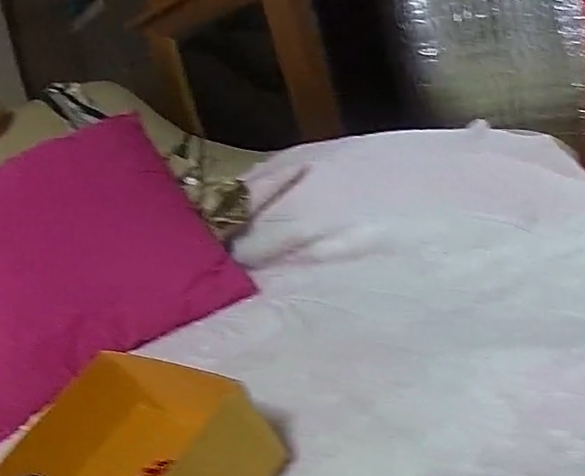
range to the orange box at (143, 436) - 42.0 centimeters
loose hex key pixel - loose hex key not found
